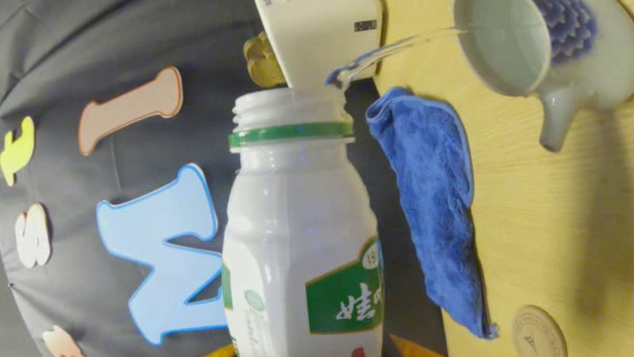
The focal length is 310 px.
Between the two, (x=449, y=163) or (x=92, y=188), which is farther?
(x=92, y=188)

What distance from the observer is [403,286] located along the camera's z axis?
1.719ft

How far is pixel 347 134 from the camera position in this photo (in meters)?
0.098

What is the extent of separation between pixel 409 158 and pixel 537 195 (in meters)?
0.250

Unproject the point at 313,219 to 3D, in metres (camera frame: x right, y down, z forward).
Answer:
(-0.001, 0.013, 0.086)

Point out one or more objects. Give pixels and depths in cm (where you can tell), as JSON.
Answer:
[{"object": "blue cloth", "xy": [437, 205], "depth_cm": 38.8}, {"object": "open blue-and-white teapot", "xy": [556, 43]}, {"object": "round coaster", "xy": [540, 342], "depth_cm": 20.8}, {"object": "white water bottle", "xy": [303, 272]}]

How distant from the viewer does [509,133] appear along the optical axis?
23.3 cm

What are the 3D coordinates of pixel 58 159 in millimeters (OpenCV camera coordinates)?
(-744, -91, 652)

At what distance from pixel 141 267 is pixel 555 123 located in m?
0.738

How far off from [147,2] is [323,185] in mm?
1065

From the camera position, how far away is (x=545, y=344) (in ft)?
0.647

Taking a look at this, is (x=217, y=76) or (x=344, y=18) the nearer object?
(x=344, y=18)

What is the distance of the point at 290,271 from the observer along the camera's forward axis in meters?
0.083

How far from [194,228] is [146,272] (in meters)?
0.172

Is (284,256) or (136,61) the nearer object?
(284,256)

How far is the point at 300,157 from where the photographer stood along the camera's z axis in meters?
0.091

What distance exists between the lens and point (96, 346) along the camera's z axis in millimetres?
545

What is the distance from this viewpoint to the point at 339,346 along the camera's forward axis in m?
0.086
